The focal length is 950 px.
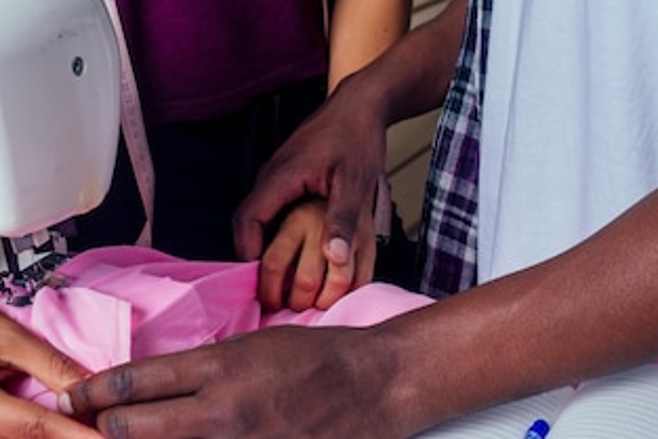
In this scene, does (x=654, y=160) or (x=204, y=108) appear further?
(x=204, y=108)

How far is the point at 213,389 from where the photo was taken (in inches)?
22.3

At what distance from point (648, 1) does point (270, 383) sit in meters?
0.40

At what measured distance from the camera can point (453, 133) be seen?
964 mm

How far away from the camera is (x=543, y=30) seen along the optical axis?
79 centimetres

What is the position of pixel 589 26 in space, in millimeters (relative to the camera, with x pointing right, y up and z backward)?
(203, 151, -746)

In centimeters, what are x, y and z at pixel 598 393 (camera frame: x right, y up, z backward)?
(17, -11, -62)

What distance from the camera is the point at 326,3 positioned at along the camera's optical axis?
3.65 ft

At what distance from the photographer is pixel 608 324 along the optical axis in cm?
56

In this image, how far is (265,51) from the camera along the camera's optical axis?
1020mm

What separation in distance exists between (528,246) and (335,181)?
7.3 inches

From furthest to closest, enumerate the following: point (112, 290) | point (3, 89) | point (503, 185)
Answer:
1. point (503, 185)
2. point (112, 290)
3. point (3, 89)

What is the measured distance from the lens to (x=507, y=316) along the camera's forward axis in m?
0.58

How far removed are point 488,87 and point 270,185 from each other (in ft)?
0.73

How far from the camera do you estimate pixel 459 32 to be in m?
1.01

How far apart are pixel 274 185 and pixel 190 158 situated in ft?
0.52

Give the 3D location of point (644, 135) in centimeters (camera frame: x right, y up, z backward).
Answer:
(24, 7, -74)

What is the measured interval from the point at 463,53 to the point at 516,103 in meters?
0.14

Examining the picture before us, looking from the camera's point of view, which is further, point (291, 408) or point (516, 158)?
point (516, 158)

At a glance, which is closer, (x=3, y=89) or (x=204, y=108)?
(x=3, y=89)

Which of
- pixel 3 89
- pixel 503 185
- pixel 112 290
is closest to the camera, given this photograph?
pixel 3 89

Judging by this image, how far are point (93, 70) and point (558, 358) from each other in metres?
0.34

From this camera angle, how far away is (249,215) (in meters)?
0.89
